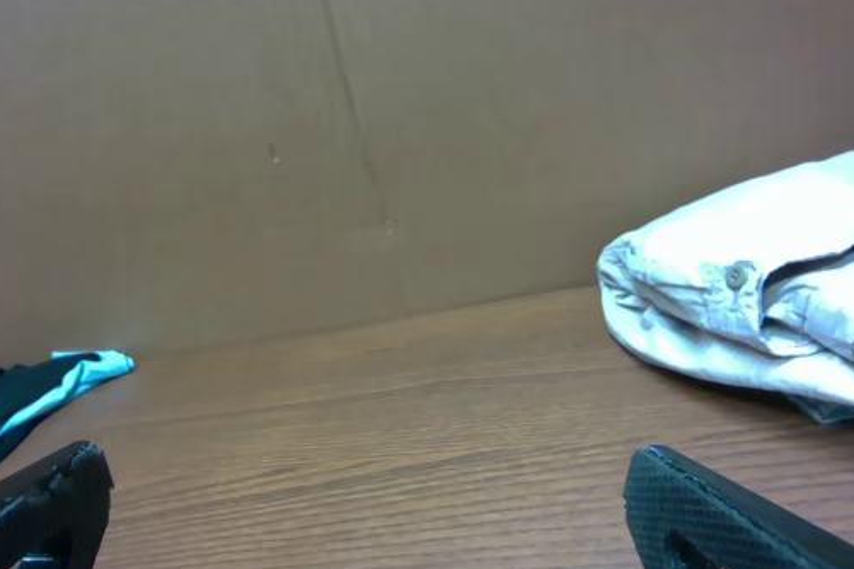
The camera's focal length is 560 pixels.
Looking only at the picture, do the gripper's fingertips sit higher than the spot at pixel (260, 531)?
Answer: Yep.
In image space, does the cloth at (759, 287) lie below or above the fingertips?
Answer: The cloth at (759, 287) appears above the fingertips in the photo.
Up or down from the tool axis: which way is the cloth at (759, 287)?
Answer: Shift down.
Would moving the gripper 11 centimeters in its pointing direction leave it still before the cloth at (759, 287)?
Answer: yep
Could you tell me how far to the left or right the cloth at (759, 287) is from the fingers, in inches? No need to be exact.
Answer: It's 9 inches right.
